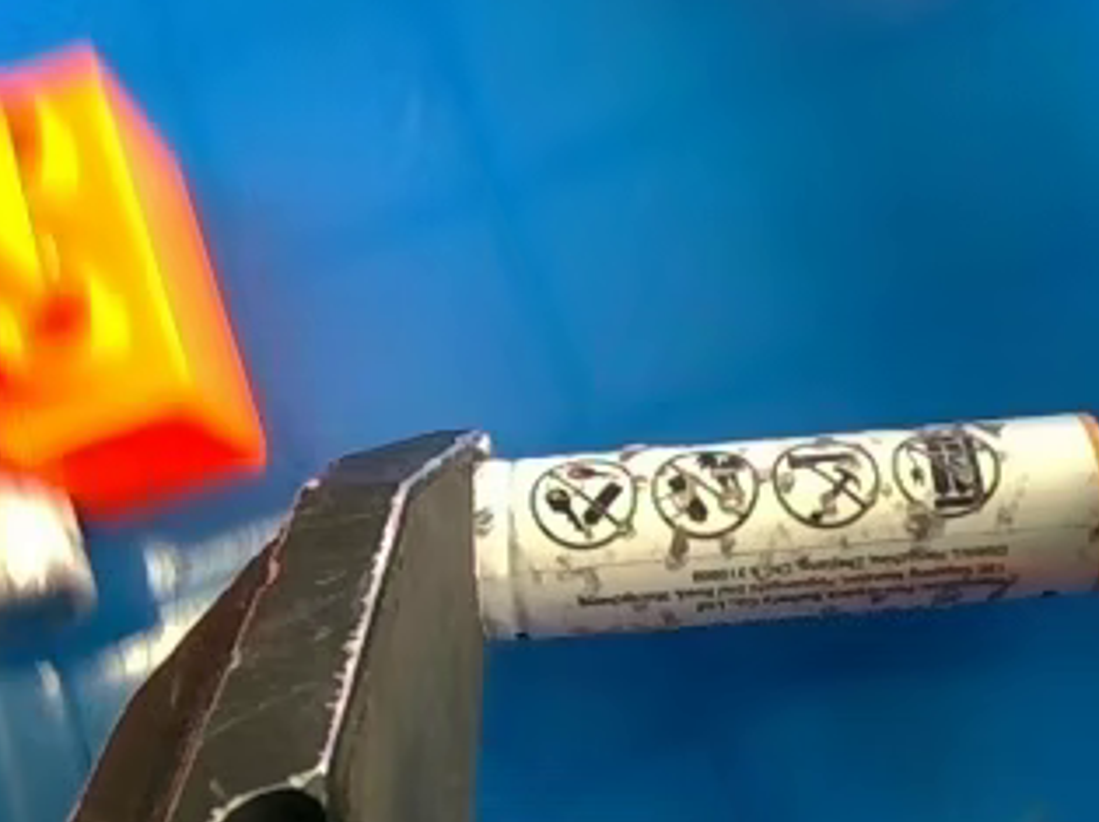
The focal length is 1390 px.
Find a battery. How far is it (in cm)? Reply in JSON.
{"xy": [953, 512], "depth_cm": 10.3}
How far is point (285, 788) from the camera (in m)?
0.063
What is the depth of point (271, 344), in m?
0.127
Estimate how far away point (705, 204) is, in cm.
12.9
